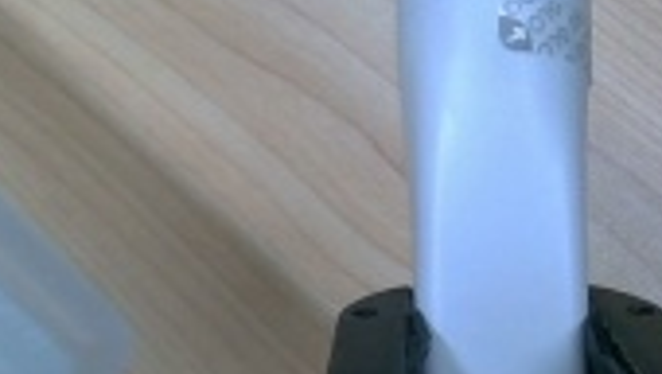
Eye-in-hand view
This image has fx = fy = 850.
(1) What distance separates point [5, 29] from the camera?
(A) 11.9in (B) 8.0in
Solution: (B) 8.0in
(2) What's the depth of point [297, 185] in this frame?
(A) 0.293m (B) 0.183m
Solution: (B) 0.183m
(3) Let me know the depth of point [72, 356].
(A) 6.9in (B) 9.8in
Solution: (A) 6.9in
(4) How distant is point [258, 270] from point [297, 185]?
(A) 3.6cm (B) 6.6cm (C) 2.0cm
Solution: (C) 2.0cm
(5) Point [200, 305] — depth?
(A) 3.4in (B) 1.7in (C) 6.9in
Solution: (C) 6.9in
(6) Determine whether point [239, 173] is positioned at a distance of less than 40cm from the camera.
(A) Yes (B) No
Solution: (A) Yes
